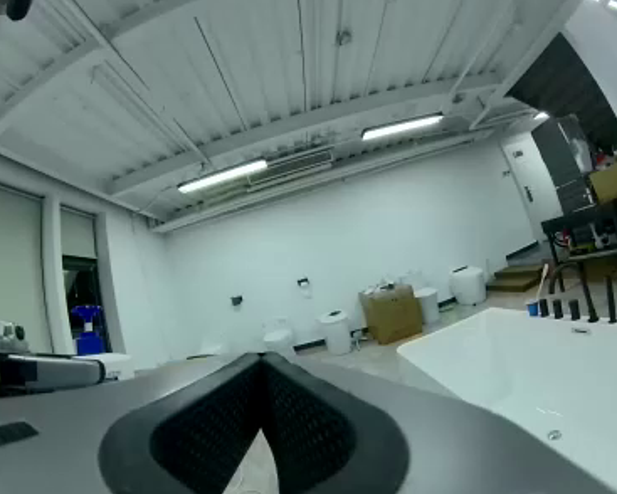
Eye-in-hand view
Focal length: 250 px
| the spot at <380, 173> range from camera (m) | 4.33 |
| estimated depth of the spot at <160, 291> (m) | 3.59 |
| the spot at <133, 232> depth from viewpoint (m) | 3.25 |
| viewer distance to the spot at <137, 110> (m) | 1.74 |
| the spot at <195, 81>/the spot at <335, 136> farther from lens | spot at <335, 136> |
| lens-to-spot at <93, 222> distance (m) | 2.64 |
